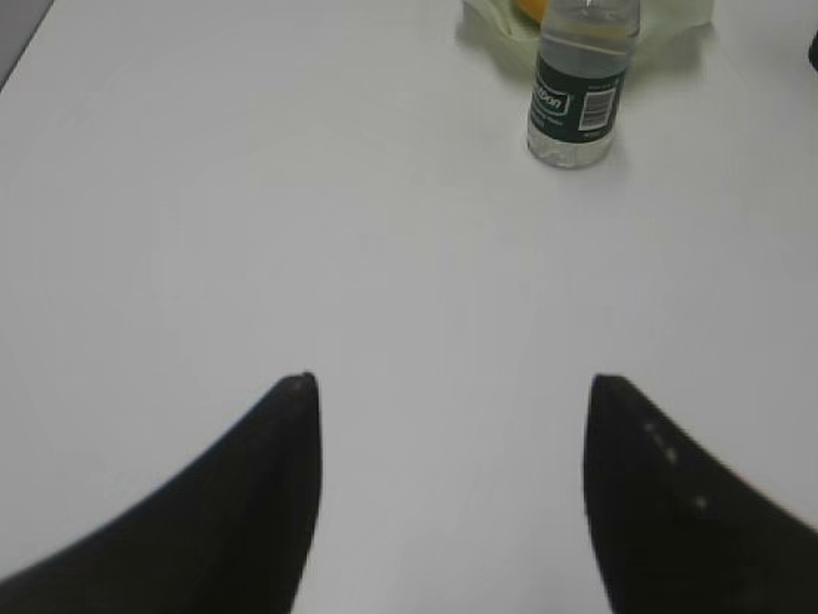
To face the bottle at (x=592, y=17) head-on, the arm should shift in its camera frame up.
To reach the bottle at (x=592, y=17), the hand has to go right.
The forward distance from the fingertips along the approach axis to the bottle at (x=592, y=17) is thirty-four centimetres.
